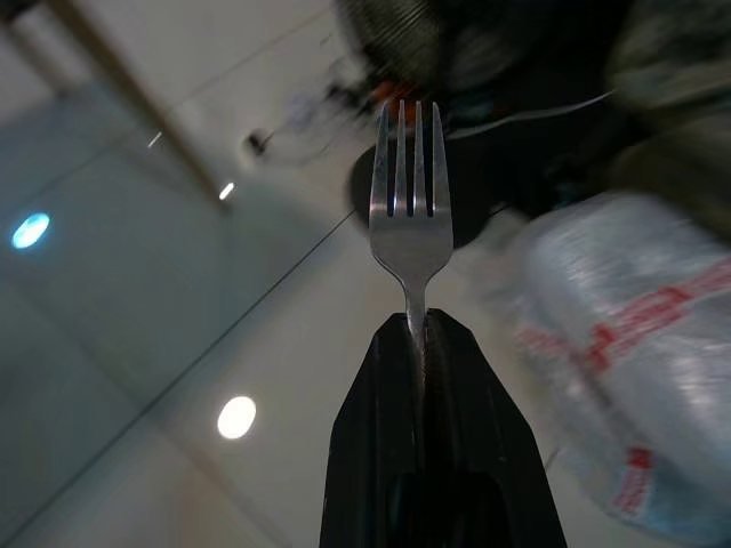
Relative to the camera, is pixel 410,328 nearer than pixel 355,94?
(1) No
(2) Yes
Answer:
2
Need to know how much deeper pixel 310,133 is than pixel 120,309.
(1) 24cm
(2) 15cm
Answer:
1
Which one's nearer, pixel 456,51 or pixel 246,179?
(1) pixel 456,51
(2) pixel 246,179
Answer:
1
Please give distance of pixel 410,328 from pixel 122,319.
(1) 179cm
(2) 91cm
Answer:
2
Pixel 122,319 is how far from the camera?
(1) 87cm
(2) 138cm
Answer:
1
